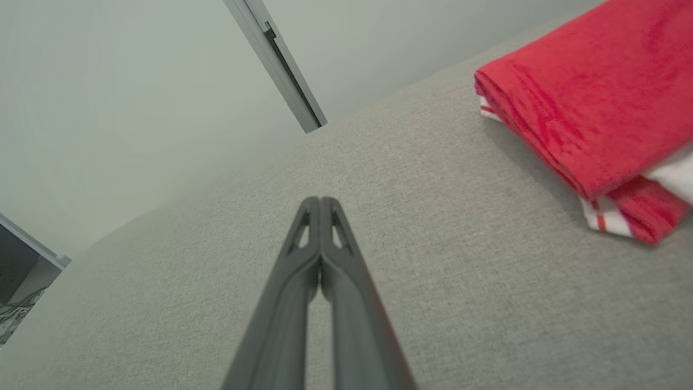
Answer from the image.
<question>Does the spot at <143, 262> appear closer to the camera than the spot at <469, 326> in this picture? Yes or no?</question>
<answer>no</answer>
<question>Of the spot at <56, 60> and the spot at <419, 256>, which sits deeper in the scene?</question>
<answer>spot at <56, 60></answer>
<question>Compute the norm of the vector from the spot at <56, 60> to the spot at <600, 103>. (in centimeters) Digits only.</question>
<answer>95.1</answer>
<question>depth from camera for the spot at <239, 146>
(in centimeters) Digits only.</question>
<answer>79.8</answer>
